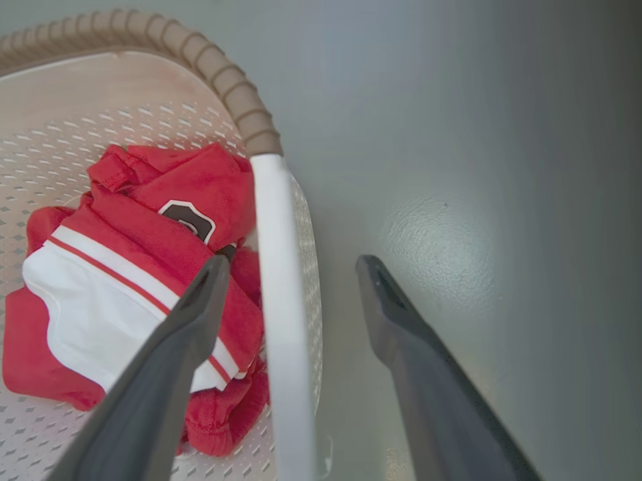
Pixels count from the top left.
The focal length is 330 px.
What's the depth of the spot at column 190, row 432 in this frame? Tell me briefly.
Maybe 17.5 centimeters.
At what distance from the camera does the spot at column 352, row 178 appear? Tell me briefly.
The depth is 22.7 centimeters.
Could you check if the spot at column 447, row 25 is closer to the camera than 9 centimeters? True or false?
false
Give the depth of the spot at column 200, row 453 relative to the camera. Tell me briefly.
It's 18.3 centimeters away.
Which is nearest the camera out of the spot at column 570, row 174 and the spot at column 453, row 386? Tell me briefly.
The spot at column 453, row 386, by the look of it.
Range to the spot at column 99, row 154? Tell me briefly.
Roughly 19.1 centimeters.
